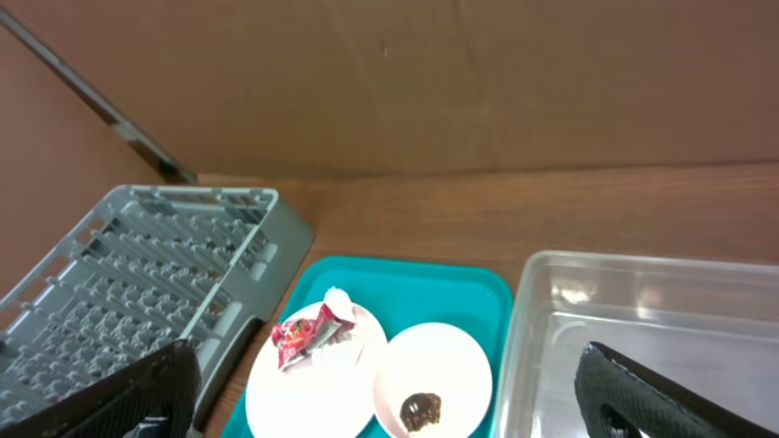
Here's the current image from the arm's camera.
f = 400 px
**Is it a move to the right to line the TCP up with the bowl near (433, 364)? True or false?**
True.

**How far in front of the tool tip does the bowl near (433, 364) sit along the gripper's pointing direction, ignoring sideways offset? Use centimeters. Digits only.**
24.6

